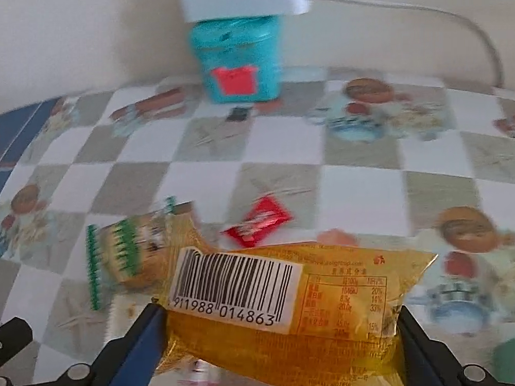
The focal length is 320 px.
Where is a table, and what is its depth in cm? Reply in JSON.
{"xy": [216, 176], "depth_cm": 26.0}
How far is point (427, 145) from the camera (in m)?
0.255
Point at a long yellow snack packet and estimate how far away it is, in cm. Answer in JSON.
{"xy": [292, 319], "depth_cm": 9.4}
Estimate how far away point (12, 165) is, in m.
0.323
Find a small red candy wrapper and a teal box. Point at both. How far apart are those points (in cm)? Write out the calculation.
Small red candy wrapper: pixel (259, 220), depth ~ 21.2 cm
Teal box: pixel (240, 63), depth ~ 26.4 cm
Gap in the image plane ~ 14.5 cm
Depth gap = 26.4 - 21.2 = 5.2 cm
Distance = sqrt(gap in the image plane**2 + depth gap**2) = sqrt(14.5**2 + 5.2**2) = 15.4 cm
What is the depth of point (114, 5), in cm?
28.0
